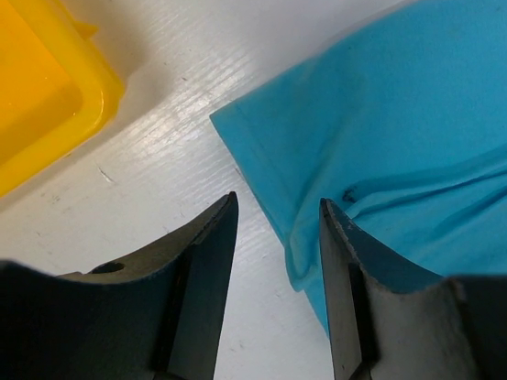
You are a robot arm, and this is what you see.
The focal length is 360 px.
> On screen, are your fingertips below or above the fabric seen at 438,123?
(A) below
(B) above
(A) below
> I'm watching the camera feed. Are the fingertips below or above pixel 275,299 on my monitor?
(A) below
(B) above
(B) above
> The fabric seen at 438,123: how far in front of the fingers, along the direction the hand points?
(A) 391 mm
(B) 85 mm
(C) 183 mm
(B) 85 mm
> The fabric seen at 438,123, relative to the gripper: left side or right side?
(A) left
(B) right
(B) right
